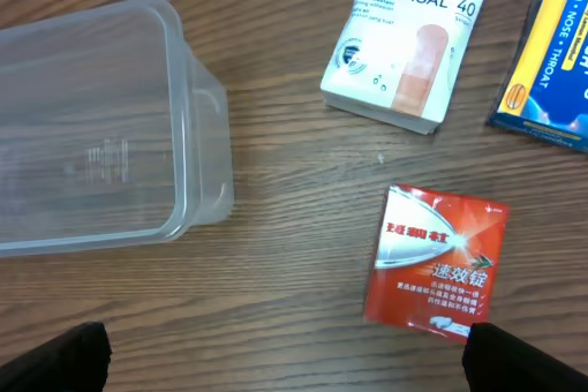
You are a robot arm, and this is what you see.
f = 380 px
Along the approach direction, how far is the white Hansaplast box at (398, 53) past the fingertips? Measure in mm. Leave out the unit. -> 174
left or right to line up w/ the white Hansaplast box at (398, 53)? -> right
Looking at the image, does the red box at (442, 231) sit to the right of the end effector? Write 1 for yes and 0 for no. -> 1
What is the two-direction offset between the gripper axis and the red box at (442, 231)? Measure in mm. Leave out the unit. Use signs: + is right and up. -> 96, -36
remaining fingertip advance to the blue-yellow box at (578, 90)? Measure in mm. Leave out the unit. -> 146
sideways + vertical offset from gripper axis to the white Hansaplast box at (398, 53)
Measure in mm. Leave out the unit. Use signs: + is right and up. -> 70, 61
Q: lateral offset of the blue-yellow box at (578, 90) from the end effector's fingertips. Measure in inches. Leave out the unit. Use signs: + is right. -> 6.5
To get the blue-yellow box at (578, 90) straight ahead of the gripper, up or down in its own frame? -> up
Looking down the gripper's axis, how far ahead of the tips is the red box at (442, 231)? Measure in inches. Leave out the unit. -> 5.0
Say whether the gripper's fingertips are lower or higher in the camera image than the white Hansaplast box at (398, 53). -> lower
